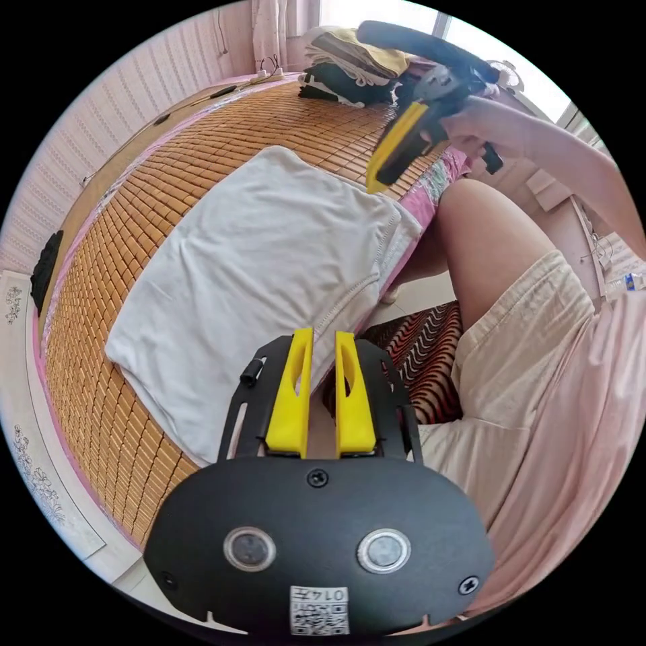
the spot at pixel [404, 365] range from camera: 0.321 metres
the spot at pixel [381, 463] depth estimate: 0.049 metres
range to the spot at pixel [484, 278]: 0.217 metres
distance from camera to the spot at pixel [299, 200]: 0.254 metres
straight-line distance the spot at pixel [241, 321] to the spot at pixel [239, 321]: 0.002 metres
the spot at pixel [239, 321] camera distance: 0.230 metres
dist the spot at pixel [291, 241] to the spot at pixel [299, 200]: 0.079 metres
